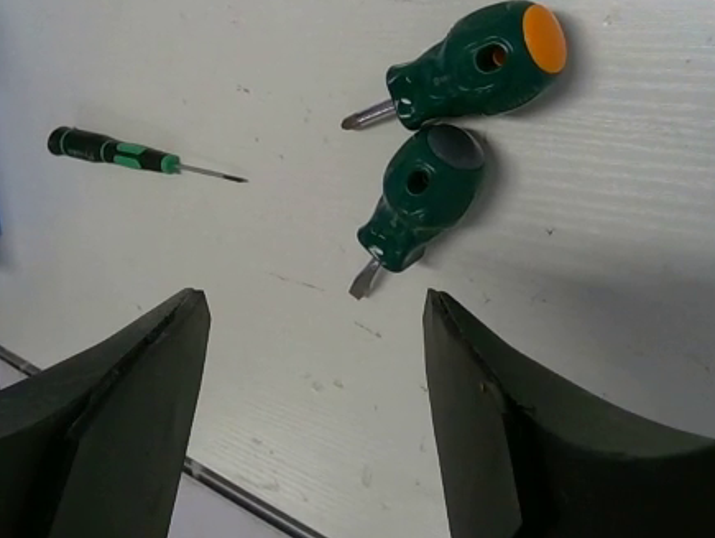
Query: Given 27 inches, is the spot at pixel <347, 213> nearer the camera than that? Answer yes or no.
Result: yes
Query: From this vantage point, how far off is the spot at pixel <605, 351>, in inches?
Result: 9.4 inches
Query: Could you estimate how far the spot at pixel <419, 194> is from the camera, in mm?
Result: 223 millimetres
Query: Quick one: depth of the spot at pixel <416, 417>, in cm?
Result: 30.3 centimetres
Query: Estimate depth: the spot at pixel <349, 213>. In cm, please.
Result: 28.5 centimetres
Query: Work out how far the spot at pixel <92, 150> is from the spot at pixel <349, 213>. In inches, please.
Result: 6.7 inches
